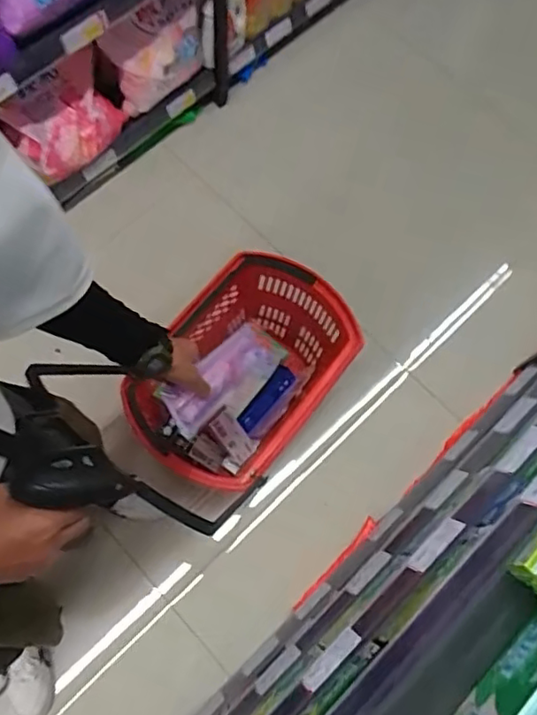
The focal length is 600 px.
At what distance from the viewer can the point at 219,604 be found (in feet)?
4.666

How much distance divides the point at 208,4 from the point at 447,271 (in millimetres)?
1171

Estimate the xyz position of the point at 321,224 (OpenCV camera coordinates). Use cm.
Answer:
(18.2, -46.9, 213.5)

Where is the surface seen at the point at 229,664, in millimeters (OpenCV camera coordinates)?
(-87, 660, 1297)

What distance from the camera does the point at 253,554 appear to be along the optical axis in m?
2.108

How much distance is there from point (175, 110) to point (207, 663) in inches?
53.93

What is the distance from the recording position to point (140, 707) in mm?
1319

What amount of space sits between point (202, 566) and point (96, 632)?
0.851 feet

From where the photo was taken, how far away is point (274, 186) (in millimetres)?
2044

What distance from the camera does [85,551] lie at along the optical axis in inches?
51.25

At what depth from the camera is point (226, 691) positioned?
4.057 ft

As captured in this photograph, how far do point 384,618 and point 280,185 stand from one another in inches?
61.18

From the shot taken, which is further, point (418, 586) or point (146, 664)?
point (146, 664)

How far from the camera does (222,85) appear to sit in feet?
5.405

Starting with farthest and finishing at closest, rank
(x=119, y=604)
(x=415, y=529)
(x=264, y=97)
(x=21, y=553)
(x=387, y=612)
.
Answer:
(x=264, y=97)
(x=119, y=604)
(x=415, y=529)
(x=387, y=612)
(x=21, y=553)

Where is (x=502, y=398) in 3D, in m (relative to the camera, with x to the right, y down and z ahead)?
(0.545, 0.095, 1.448)

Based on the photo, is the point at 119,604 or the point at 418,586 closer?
the point at 418,586

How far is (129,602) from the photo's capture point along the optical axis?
1294mm

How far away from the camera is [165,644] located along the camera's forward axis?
4.462ft

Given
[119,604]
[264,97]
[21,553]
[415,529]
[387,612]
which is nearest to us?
[21,553]

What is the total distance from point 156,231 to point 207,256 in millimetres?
178

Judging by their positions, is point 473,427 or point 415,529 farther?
point 473,427

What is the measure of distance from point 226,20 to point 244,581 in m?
1.719
